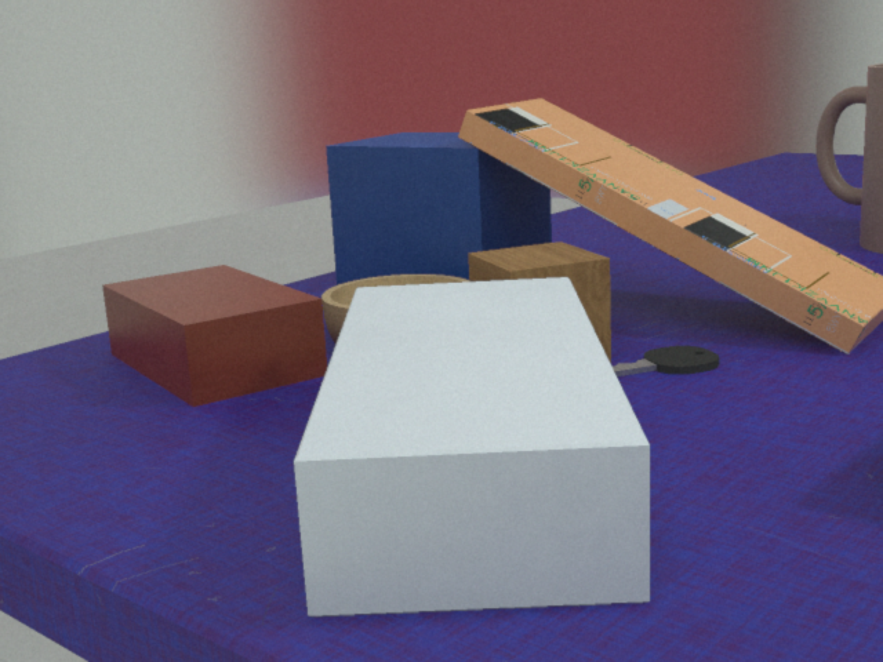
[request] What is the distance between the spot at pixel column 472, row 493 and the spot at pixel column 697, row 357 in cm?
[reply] 20 centimetres
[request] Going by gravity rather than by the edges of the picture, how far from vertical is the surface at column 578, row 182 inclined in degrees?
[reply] 0 deg
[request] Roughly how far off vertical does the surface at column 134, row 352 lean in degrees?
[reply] 0 deg
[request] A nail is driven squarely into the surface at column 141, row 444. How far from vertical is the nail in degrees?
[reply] 0 deg
